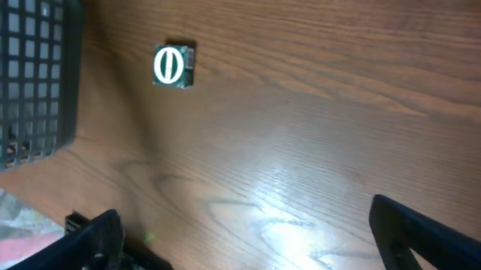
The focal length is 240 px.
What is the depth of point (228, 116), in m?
0.38
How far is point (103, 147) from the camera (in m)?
0.52
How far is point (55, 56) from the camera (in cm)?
45.0
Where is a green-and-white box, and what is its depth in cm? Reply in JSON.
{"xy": [174, 58], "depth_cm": 38.0}
